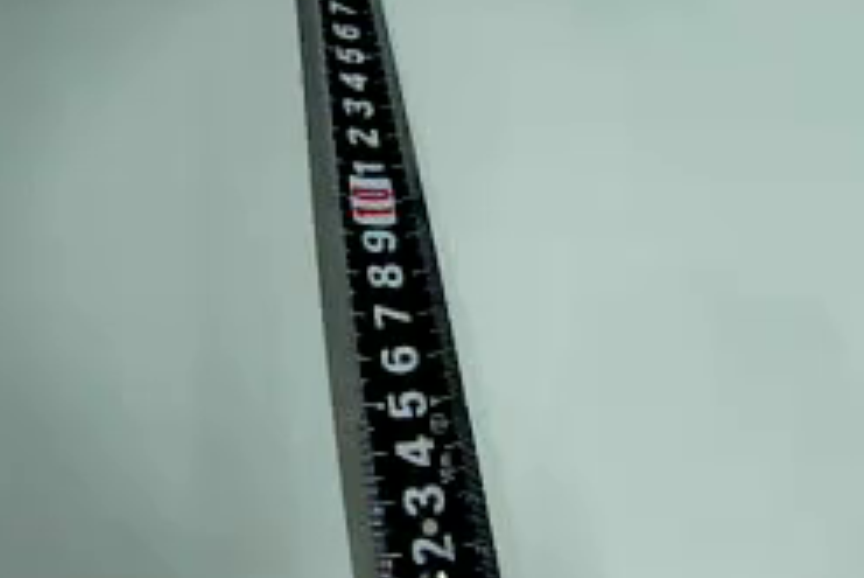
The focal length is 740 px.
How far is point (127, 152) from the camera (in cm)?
19.0
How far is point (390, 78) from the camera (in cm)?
19.7
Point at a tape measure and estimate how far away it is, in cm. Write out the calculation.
Location: (397, 380)
Edges: (326, 283), (436, 261)
Apparent size = sqrt((436 - 326)^2 + (283 - 261)^2) = 112 px
True size: about 2.6 cm
Distance = focal length * true size / apparent size = 740 * 2.6 / 112 = 17.2 cm
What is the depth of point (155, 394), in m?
0.161
